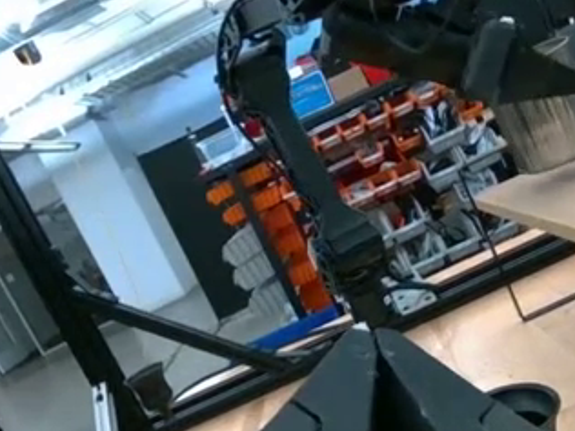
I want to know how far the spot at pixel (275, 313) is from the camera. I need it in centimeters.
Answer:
About 309.8 centimeters.
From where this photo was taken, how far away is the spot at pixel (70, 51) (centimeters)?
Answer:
About 436.1 centimeters.
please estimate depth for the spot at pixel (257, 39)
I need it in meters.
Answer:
About 0.728 meters.
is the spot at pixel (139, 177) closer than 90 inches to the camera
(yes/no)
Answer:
No.
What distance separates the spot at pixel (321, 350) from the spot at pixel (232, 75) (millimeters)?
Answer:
About 370 millimeters.
